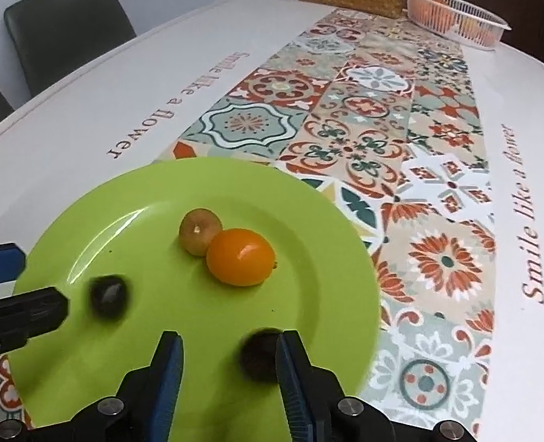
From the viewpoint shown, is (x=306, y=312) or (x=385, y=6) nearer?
(x=306, y=312)

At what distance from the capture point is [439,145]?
1.033 ft

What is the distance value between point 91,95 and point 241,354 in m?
0.387

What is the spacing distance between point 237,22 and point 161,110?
353 mm

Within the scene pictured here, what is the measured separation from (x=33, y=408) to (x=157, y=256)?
0.119 metres

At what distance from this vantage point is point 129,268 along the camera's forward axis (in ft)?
0.664

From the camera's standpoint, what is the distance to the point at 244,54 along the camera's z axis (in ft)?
1.495

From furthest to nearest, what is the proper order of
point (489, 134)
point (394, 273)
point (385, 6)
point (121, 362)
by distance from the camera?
point (385, 6)
point (489, 134)
point (394, 273)
point (121, 362)

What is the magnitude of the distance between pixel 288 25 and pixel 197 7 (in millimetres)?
1039

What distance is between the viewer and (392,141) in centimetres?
31.1

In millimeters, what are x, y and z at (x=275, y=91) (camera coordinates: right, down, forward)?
(6, -144, 372)

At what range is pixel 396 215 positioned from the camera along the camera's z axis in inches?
9.67

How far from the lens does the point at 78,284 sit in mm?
190

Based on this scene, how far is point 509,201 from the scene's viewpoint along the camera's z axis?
10.46 inches

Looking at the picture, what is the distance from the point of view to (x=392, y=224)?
0.786 ft

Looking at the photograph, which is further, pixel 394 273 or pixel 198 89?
pixel 198 89

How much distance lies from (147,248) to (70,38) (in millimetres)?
887

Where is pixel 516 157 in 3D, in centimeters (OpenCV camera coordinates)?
(27.6, -7.6, 31.8)

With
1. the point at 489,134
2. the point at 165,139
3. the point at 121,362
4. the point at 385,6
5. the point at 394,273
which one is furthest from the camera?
the point at 385,6

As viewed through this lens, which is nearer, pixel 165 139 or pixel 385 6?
pixel 165 139

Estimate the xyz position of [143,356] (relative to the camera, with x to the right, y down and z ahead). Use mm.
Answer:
(-67, 71, 166)

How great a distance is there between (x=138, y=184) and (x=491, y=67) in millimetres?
656

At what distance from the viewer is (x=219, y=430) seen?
0.442 ft
